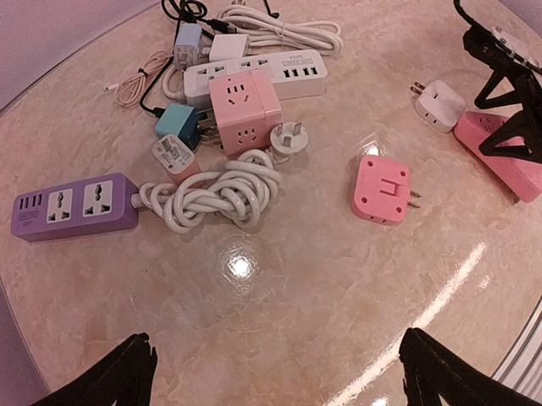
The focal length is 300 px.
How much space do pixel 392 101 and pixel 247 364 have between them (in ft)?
1.08

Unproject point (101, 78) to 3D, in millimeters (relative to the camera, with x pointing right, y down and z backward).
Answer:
(-239, -175, -346)

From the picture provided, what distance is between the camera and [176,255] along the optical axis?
0.880 ft

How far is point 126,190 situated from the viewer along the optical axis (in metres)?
0.26

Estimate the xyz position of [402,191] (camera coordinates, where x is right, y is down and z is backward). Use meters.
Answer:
(0.128, -0.012, -0.275)

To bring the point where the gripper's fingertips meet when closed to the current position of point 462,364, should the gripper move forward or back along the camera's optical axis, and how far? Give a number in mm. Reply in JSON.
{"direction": "back", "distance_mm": 31}

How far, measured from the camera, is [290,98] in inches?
12.85

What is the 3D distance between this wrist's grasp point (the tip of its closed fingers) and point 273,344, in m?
0.17

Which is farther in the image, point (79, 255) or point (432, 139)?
point (432, 139)

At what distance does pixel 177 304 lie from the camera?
25.3 centimetres

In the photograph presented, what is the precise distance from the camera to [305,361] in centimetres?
23.7

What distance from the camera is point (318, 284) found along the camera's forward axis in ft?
0.85

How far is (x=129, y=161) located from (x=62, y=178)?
0.09m

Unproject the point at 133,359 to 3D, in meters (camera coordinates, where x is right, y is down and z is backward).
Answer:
(-0.045, 0.050, -0.080)

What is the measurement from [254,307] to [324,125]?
202 millimetres

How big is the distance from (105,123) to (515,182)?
497 mm

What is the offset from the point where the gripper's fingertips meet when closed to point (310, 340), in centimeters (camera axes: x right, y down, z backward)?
(3.2, 7.0, -14.9)

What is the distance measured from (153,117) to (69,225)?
154 mm

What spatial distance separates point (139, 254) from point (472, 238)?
0.35 metres

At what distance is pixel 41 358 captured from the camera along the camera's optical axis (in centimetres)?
22.5

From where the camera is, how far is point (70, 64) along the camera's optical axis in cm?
36.1

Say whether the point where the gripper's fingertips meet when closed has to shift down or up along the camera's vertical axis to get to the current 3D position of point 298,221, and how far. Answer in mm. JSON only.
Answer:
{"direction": "up", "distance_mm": 34}

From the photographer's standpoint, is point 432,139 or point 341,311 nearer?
point 341,311

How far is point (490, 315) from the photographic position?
24.5 centimetres

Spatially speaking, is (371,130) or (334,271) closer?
(334,271)
